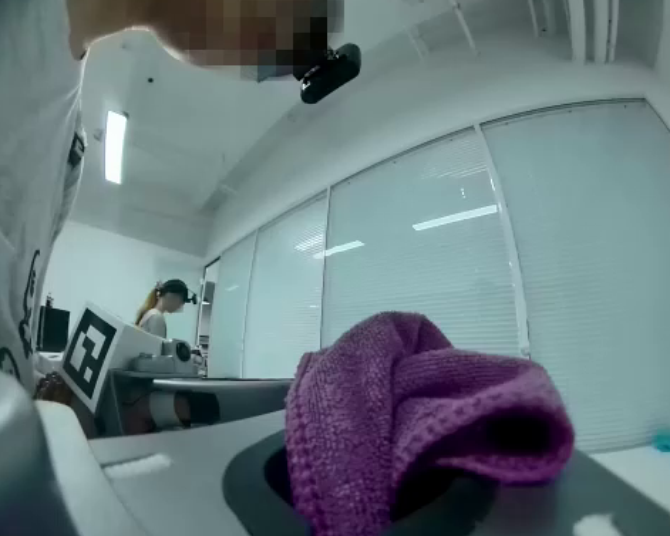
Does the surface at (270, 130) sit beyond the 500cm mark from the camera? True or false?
false

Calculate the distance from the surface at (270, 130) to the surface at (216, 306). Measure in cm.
248.8cm

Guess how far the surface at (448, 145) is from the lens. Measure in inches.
43.9in

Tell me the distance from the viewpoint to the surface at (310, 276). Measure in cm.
164.8cm

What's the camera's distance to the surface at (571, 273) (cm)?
56.0cm

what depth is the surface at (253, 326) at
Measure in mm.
2095mm

